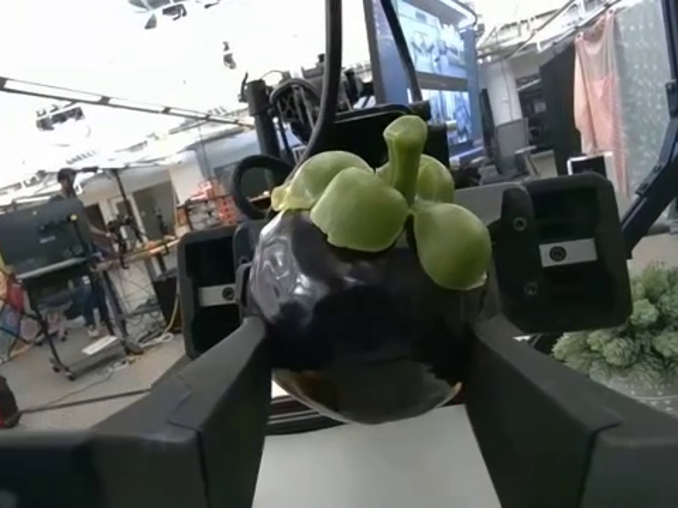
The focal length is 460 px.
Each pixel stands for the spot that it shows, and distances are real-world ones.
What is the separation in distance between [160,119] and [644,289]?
502.6cm

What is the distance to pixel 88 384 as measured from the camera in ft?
11.000

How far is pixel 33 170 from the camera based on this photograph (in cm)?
435.1

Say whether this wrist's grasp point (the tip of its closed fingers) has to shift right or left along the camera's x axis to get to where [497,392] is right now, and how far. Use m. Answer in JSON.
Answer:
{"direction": "right", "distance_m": 0.023}

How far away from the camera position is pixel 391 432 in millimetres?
505

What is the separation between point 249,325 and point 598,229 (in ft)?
0.475

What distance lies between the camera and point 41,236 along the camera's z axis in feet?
11.411

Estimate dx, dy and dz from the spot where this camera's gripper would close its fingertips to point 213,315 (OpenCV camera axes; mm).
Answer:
(-66, 9, 105)

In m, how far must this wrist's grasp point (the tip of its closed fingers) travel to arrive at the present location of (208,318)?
0.126

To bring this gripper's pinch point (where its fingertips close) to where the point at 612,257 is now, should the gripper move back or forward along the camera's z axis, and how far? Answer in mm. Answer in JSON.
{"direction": "forward", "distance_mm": 67}

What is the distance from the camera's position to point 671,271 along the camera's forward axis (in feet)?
1.330

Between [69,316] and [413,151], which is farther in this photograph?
[69,316]

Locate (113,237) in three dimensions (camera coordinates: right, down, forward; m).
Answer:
(-2.129, -0.153, 4.241)

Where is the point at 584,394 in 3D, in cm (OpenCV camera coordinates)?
(3.7, 2.1, 6.9)

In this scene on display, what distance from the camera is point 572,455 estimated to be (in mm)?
65

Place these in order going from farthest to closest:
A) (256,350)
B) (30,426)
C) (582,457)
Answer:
1. (30,426)
2. (256,350)
3. (582,457)

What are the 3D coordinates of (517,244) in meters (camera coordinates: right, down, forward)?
(0.067, -0.003, 0.175)

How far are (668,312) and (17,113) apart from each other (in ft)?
17.285

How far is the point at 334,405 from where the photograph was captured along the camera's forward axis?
100mm

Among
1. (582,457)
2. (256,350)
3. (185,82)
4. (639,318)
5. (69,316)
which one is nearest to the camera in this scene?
(582,457)

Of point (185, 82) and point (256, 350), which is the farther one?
point (185, 82)

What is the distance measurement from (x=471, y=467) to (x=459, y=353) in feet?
1.242

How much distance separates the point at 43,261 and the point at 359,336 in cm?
411.5

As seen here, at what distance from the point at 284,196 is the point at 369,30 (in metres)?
0.736

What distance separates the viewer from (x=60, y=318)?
146.67 inches

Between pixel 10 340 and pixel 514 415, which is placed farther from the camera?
pixel 10 340

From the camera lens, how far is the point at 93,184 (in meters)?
4.345
